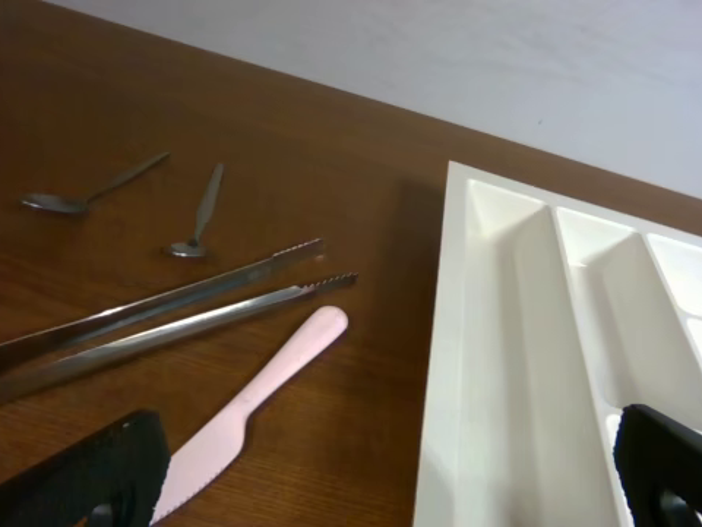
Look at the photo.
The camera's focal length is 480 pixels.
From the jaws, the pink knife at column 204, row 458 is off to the left as seen in the photo.
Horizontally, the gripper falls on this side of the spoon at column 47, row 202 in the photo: right
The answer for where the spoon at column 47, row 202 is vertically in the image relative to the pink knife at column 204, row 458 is up.
